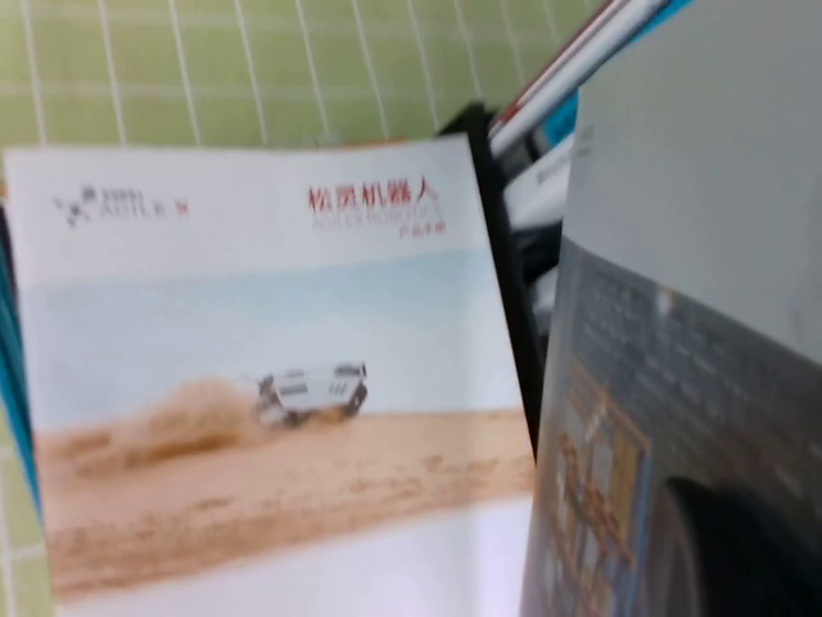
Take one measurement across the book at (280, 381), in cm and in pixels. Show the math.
Actual size ≈ 21.3 cm
Edge pixels: (29, 389), (517, 375)
Size in pixels = sqrt((517 - 29)^2 + (389 - 375)^2) = 488 px
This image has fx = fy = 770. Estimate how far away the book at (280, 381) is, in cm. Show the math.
Distance from the camera = focal length * actual size / size in pixels = 770 * 21.3 / 488 = 33.6 cm
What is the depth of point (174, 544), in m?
0.29
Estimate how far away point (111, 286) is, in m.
0.30
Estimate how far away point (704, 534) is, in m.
0.09
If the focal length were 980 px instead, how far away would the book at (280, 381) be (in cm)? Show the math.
Distance from the camera = focal length * actual size / size in pixels = 980 * 21.3 / 488 = 42.8 cm
